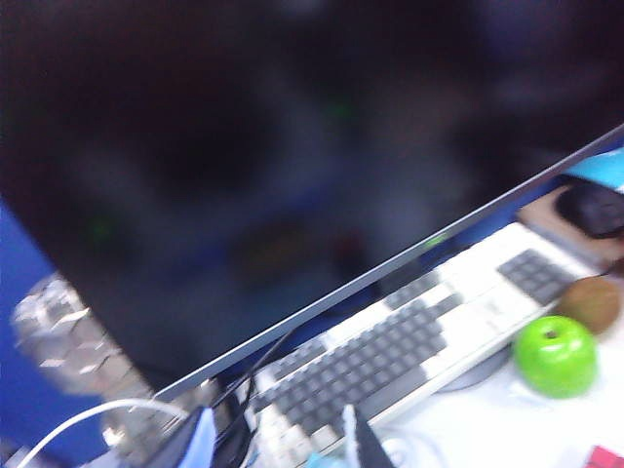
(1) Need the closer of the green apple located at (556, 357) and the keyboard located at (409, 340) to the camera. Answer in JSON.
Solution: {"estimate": "green apple"}
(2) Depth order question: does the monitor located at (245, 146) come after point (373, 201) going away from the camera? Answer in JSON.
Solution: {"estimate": false}
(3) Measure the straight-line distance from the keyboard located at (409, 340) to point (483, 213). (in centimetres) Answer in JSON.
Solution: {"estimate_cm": 17}
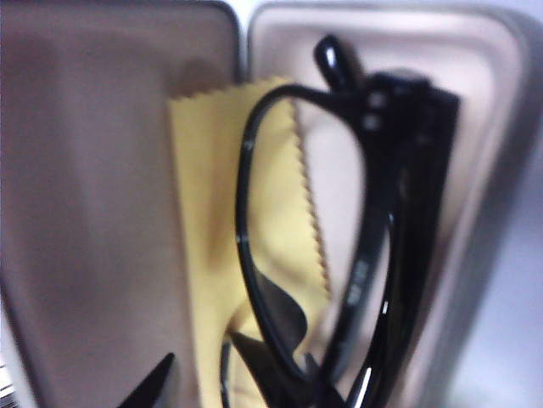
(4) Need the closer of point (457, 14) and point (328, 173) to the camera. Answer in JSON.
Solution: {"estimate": "point (457, 14)"}
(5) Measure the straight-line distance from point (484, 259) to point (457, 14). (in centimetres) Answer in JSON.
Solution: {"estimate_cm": 5}
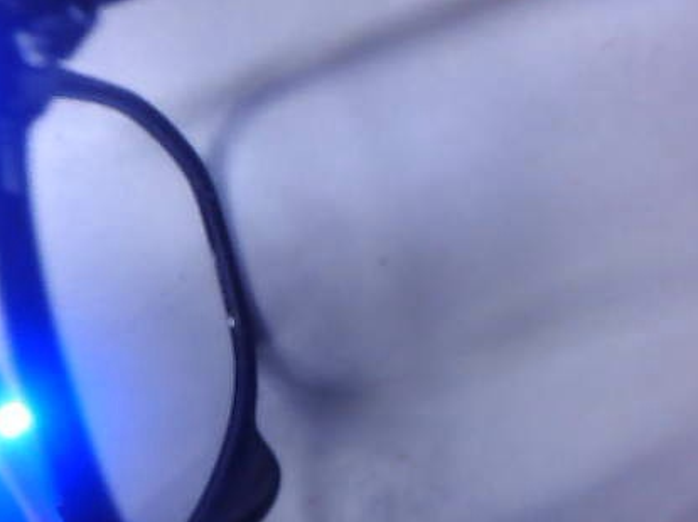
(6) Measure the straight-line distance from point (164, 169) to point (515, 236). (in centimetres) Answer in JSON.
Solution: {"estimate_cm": 6}
